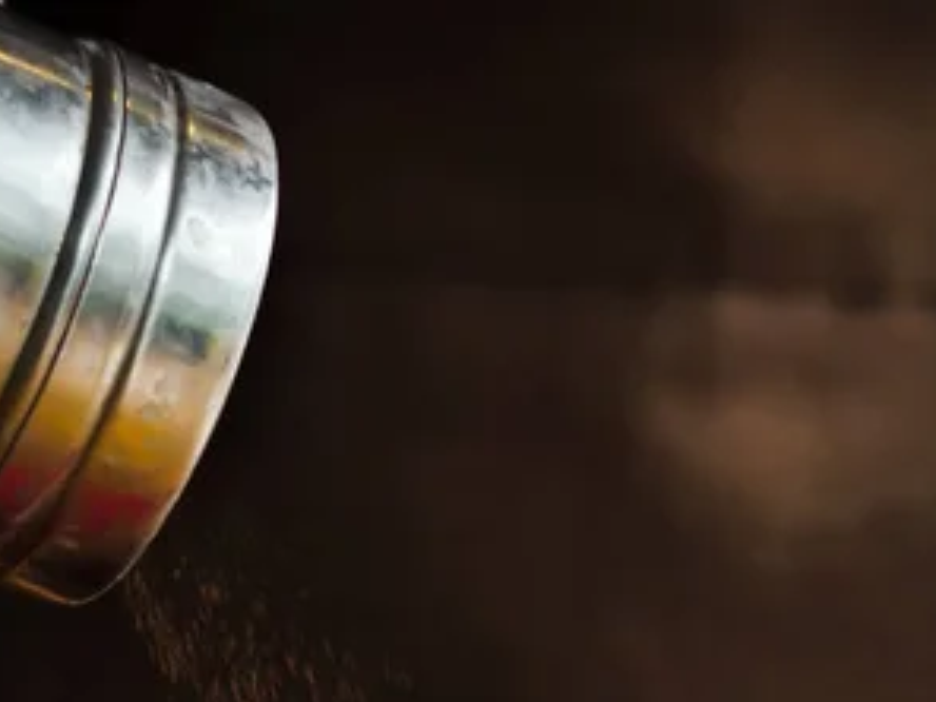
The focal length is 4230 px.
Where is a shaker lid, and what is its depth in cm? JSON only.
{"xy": [128, 336], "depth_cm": 57.9}
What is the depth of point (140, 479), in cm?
59.2
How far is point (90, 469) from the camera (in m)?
0.589
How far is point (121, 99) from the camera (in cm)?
58.4
